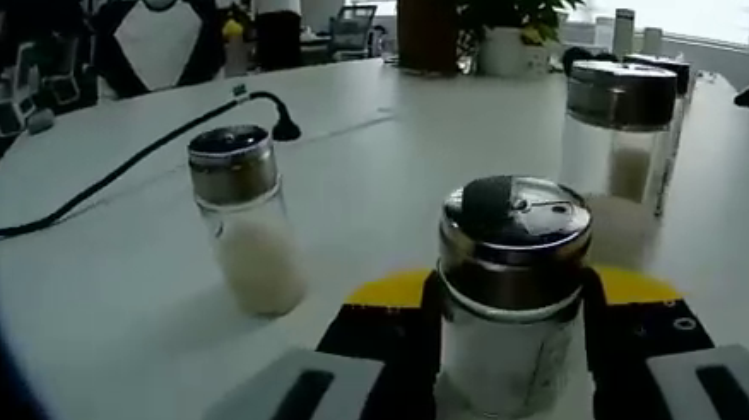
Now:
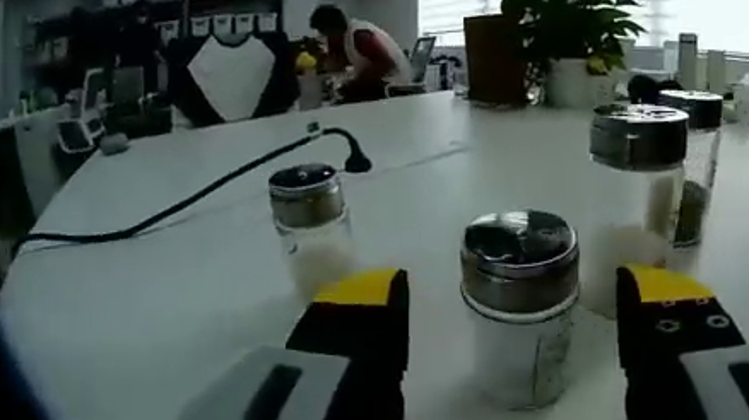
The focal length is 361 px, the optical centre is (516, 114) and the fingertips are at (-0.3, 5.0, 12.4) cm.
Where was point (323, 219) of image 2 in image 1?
[252, 193]
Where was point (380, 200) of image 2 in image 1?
[312, 172]
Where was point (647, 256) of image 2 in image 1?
[626, 230]
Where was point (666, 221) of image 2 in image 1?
[644, 188]
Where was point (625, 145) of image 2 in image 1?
[610, 100]
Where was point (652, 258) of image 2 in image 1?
[631, 232]
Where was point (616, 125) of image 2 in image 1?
[601, 77]
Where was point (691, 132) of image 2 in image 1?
[676, 93]
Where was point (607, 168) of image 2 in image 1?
[586, 126]
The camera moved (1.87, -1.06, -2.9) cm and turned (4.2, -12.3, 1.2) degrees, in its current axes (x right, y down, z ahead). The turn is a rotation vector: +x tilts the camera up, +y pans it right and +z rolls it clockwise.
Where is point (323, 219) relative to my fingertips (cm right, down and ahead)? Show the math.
Same point in image 1: (252, 193)
Lens distortion: too large to triangulate
Depth by eye ≈ 16.4 cm
Right of the camera ≈ -10.1 cm
Down from the camera ≈ 5.5 cm
From the fingertips = (right, down, depth) − fingertips = (-10.1, 5.5, 16.4) − (-0.3, 5.0, 12.4) = (-9.8, 0.5, 4.0) cm
If I closed now, would that point be between the fingertips? no
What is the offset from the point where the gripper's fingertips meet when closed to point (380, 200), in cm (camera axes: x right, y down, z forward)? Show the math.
Same point in image 1: (312, 172)
Lens distortion: too large to triangulate
Depth by eye ≈ 35.0 cm
Right of the camera ≈ -14.2 cm
Down from the camera ≈ 9.0 cm
From the fingertips = (right, down, depth) − fingertips = (-14.2, 9.0, 35.0) − (-0.3, 5.0, 12.4) = (-13.9, 4.0, 22.6) cm
If I closed now, would that point be between the fingertips? no
